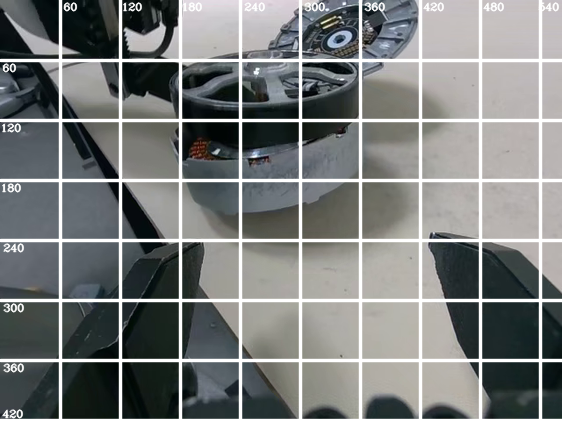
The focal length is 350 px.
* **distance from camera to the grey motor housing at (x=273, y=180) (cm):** 13.6
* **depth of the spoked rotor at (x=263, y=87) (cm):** 13.9
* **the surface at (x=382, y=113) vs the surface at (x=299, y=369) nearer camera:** surface at (x=299, y=369)
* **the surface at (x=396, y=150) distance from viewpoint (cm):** 19.6
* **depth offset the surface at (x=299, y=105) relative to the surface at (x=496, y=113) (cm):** -8.8
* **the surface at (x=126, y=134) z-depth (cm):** 22.2
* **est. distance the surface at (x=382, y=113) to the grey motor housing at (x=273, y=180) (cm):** 12.1
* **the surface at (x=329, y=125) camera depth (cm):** 13.3
